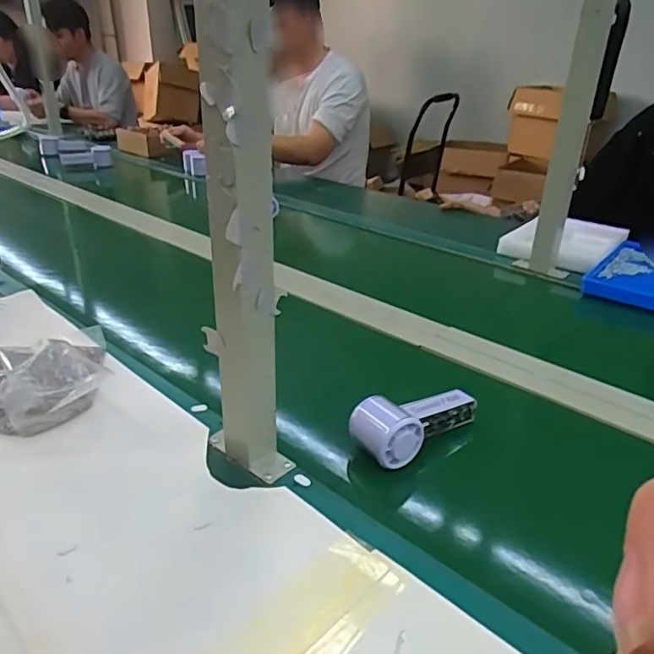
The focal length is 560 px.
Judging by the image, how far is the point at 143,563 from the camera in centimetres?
46.2

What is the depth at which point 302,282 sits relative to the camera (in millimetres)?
1003

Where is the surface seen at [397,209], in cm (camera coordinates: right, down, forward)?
(21.2, -35.2, 169.5)

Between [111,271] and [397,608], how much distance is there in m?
1.384

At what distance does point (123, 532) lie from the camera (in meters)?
0.487

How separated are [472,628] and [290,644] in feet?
0.439

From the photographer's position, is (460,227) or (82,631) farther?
(460,227)

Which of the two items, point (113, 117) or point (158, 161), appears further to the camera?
point (113, 117)

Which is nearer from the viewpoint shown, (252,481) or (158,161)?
(252,481)

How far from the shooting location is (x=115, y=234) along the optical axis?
56.31 inches

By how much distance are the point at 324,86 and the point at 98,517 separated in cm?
166.1

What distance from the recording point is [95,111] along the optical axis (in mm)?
2615

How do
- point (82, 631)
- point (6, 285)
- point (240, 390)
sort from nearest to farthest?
point (82, 631)
point (240, 390)
point (6, 285)

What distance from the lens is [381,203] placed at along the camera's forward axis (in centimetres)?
173.1

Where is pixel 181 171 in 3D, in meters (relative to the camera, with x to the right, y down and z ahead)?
(-0.474, -0.504, 1.832)

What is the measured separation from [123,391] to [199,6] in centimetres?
42.6

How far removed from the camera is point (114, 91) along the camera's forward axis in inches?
101.67

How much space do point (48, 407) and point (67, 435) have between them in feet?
0.125

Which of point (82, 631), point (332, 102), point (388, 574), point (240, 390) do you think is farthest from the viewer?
point (332, 102)

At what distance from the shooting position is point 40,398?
0.579m

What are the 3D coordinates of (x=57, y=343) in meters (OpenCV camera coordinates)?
(-0.311, 0.019, 0.652)

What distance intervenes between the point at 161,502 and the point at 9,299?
53.4 cm

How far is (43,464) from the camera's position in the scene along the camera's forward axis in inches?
22.28
